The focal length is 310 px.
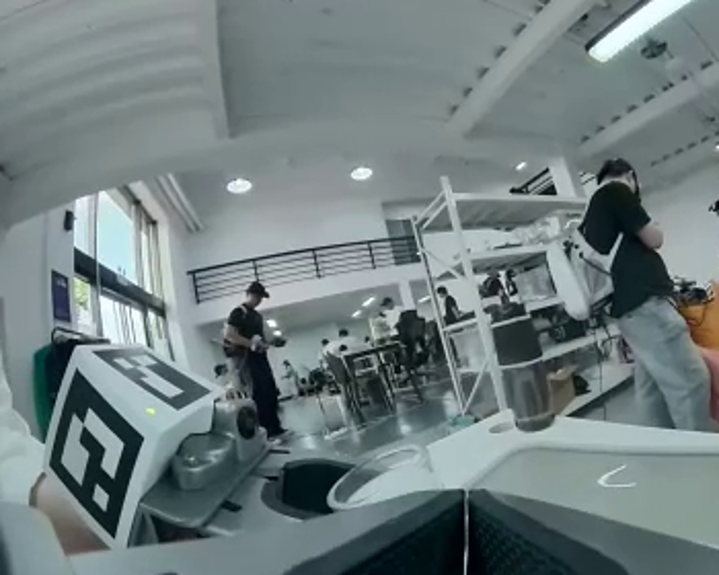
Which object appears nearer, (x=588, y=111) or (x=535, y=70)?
(x=535, y=70)

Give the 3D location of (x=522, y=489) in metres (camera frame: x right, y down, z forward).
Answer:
(0.200, 0.269, 0.314)

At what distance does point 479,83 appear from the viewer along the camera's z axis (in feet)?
7.638

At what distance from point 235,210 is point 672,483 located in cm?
893.0

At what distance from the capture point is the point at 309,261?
8.019m

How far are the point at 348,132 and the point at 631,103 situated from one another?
3.099 m

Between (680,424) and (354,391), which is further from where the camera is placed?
(354,391)

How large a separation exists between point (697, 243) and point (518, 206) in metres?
4.491

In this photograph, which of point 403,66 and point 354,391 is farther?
point 354,391

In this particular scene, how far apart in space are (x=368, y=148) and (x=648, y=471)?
9.785ft

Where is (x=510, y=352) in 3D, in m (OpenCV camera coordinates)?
(0.276, 0.118, 0.520)

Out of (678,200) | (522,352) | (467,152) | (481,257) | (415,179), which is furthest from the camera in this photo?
(415,179)

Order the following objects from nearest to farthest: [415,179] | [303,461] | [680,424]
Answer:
[303,461] < [680,424] < [415,179]

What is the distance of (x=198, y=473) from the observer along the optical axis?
0.434 ft

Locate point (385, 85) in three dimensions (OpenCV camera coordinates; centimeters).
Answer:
(11.3, -163.5, 239.6)

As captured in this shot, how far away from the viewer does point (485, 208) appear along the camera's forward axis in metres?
2.319

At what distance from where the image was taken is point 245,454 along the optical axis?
0.547ft

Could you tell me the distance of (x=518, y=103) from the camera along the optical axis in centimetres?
264.0

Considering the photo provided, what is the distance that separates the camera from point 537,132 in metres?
3.109

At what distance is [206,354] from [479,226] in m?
7.364

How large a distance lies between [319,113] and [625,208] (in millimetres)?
2422

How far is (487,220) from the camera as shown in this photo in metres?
2.602

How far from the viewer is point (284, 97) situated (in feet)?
7.794
